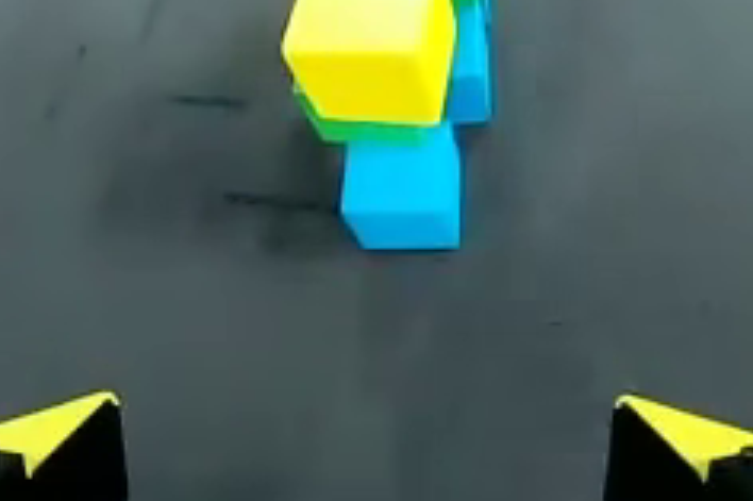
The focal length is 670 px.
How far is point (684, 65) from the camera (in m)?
0.214
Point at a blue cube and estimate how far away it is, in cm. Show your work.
Location: (400, 202)
Opposite edges: (342, 188), (457, 188)
Apparent size = 457 - 342 = 115 px
True size ≈ 3.2 cm
Distance from the camera = focal length · true size / apparent size = 670 · 3.2 / 115 = 18.6 cm
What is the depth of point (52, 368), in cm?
21.8
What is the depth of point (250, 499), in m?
0.184
